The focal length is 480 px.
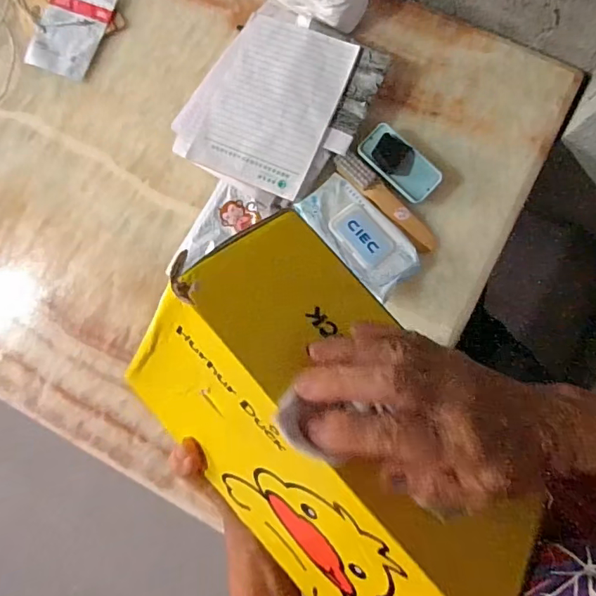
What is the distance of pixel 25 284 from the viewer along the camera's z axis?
0.834m

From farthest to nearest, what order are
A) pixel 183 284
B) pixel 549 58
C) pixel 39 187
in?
pixel 39 187 → pixel 549 58 → pixel 183 284

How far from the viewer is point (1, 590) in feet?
6.683

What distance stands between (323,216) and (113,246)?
1.129 feet

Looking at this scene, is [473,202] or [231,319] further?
[473,202]

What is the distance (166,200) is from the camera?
2.587ft

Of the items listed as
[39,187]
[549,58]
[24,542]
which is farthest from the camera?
[24,542]

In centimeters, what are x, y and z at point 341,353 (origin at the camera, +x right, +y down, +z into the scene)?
(2.6, 2.9, 27.1)

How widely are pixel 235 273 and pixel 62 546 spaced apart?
2239mm

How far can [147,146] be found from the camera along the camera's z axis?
0.794 metres

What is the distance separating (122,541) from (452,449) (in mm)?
2298

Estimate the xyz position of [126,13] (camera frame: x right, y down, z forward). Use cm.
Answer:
(-29.3, -49.1, 79.4)

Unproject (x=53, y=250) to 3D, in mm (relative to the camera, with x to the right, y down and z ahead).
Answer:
(-388, -86, 820)

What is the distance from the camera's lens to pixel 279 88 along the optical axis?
0.704 m

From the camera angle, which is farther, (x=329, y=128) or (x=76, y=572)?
(x=76, y=572)

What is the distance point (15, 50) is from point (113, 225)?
36.3 cm

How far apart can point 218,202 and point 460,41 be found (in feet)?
1.534

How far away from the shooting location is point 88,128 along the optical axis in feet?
2.669

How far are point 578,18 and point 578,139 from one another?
17.3cm

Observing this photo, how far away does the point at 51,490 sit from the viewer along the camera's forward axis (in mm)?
2091

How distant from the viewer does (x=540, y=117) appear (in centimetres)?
67.0

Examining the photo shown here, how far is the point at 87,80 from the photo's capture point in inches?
31.93

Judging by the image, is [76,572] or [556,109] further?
[76,572]
